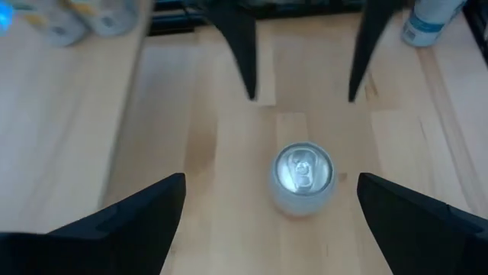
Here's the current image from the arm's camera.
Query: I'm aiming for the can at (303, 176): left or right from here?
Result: right
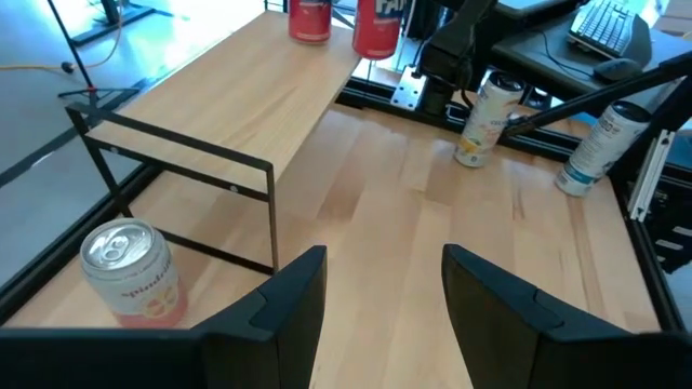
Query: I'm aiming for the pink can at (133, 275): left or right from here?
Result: left
